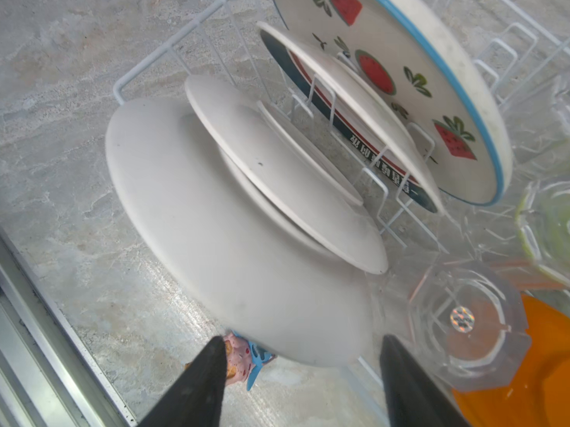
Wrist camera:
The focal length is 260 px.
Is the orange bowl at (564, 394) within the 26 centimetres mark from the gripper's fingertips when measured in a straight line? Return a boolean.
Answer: True
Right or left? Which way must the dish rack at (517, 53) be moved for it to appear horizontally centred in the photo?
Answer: Left
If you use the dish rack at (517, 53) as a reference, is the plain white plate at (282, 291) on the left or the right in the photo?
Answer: Left
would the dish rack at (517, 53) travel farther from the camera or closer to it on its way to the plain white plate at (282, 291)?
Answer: Closer
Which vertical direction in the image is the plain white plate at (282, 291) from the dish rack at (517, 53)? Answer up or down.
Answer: Down
